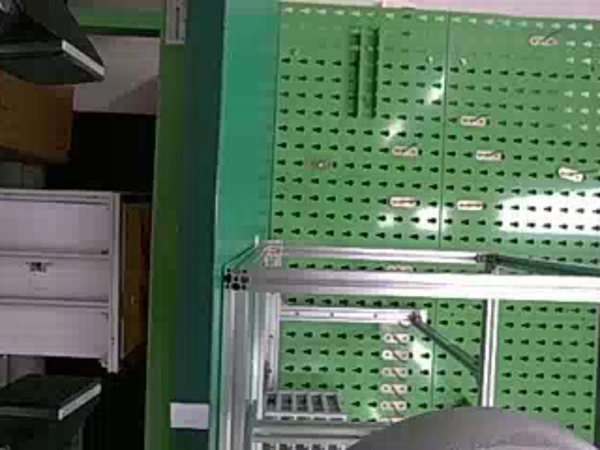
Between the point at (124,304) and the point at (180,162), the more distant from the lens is the point at (124,304).
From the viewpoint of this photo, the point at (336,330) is 118.6 centimetres away.
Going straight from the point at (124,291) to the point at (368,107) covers 82.4 centimetres.
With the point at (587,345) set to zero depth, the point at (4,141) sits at -38.7 centimetres.
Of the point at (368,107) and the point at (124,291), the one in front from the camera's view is the point at (124,291).
